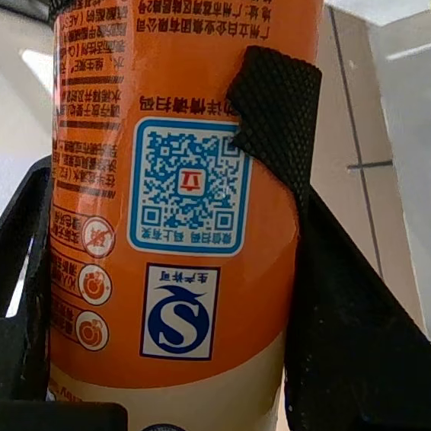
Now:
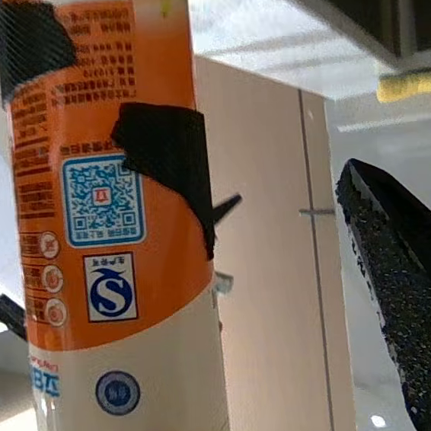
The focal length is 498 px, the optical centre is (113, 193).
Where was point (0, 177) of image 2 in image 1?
[22, 122]
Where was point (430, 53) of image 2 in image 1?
out of view
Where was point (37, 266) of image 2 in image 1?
moved
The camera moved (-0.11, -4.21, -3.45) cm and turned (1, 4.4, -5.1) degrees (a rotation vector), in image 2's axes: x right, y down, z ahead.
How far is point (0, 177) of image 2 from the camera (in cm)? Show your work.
Same point in image 1: (22, 122)
Lens distortion: small
Without the rotation = (22, 122) rotated by (-1, -4.4, 5.1) degrees = (-11, 120)
Disparity in y = 120 − 177 = -57 px
Pixels from centre = 120 − 193 = -73 px
Depth = (focal length × move down − pixels from centre × move ahead) / disparity = (498 × (-4.21) − (-73) × (-3.45)) / (-57) = (-2096.58 − 251.85) / (-57) = -2348.43 / (-57) = 41.2 cm
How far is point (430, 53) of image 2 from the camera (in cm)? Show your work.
Same point in image 1: out of view, so can't triangulate
Depth by eye ≈ 52.3 cm
